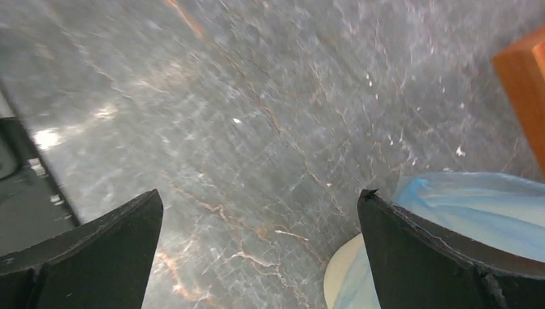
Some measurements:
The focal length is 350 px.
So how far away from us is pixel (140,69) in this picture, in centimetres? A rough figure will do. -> 30cm
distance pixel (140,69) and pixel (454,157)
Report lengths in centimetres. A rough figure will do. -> 31cm
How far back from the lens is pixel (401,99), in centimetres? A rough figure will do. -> 34cm
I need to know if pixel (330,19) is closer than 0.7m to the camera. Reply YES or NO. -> YES
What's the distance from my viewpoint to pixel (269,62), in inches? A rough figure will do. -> 13in
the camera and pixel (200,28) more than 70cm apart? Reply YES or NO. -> NO
